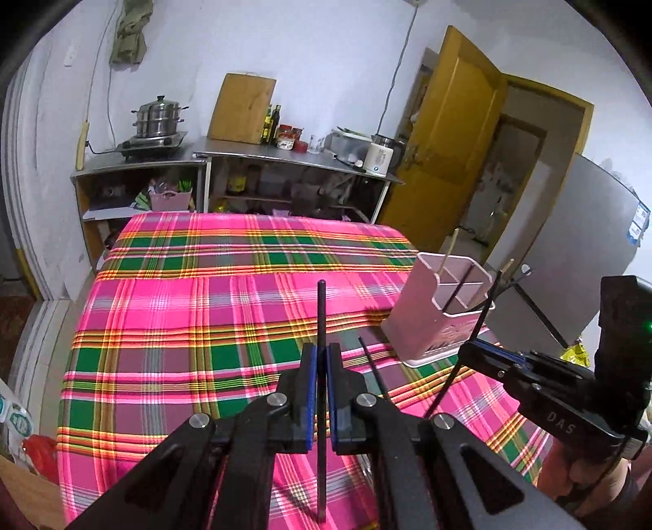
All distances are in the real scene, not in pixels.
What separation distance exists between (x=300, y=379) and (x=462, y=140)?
6.590 ft

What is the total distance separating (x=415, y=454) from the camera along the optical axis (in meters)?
0.052

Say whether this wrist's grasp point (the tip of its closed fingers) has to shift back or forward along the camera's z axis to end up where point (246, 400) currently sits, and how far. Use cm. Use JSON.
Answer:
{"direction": "forward", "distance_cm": 12.2}

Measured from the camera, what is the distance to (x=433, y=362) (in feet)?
1.207

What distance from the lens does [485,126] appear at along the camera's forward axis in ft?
4.495

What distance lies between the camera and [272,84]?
1107 mm

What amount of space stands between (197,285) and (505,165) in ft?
13.608

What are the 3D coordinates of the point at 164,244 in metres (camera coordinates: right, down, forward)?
(-0.314, -0.081, 0.418)

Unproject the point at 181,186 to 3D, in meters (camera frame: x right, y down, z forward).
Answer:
(-0.688, -0.480, 1.009)

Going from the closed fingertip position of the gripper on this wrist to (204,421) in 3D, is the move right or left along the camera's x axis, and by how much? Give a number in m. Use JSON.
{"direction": "left", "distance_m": 0.038}

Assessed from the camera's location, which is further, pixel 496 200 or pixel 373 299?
pixel 496 200

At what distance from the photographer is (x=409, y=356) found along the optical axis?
34.9 centimetres

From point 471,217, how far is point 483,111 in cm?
226.1

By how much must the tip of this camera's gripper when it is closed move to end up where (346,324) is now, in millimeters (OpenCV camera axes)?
(36, 26, 255)

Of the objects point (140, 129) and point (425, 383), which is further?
point (140, 129)

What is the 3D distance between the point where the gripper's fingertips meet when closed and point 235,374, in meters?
0.191

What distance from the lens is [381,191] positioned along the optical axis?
4.735 ft

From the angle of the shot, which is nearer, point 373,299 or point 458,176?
point 373,299

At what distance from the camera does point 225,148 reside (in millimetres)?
1061

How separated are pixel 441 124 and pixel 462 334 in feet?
5.191

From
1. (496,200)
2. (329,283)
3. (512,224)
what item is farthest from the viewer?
(496,200)

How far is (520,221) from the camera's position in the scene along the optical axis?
2.226 metres

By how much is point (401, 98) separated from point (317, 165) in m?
1.028

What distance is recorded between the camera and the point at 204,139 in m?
1.192

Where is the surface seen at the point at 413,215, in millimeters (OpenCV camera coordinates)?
(672, -519, 1742)

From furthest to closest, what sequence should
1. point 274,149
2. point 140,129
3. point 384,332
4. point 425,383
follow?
point 274,149 > point 140,129 > point 384,332 > point 425,383

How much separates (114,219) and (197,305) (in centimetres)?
112.2
